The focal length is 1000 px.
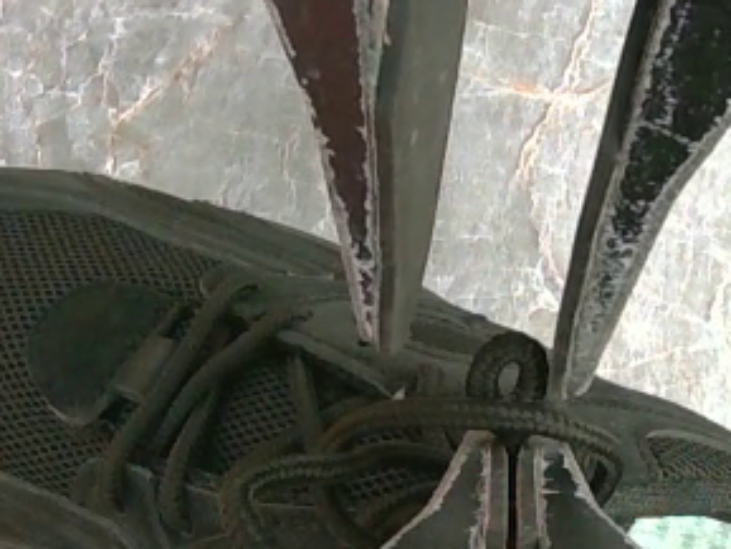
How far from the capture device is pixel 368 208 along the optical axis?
0.115 m

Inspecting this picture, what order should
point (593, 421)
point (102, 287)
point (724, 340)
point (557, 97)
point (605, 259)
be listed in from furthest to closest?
point (557, 97)
point (724, 340)
point (102, 287)
point (593, 421)
point (605, 259)

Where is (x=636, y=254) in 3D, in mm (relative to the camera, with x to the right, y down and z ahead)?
(30, -2, 108)

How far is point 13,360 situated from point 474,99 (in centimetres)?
16.1

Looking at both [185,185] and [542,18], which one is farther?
[542,18]

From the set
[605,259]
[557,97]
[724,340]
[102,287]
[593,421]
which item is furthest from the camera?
[557,97]

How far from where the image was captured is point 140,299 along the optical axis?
0.201 meters

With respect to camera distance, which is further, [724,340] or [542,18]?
[542,18]

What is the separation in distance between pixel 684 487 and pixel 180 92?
0.195 metres

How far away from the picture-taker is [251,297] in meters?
0.198

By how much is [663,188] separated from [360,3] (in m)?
0.035

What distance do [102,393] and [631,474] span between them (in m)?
0.097

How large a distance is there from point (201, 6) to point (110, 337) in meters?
0.148

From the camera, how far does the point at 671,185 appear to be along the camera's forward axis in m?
0.099

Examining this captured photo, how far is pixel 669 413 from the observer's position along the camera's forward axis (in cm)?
18.8

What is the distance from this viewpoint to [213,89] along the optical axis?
0.989 ft

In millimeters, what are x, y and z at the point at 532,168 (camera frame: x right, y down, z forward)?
(50, -32, 296)

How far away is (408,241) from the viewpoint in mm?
129

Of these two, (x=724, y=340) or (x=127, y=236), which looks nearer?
(x=127, y=236)

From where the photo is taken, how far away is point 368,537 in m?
0.160

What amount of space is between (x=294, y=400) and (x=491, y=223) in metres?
0.127

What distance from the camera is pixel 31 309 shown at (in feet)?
0.660

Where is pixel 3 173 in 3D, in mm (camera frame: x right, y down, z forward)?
(-78, -22, 233)
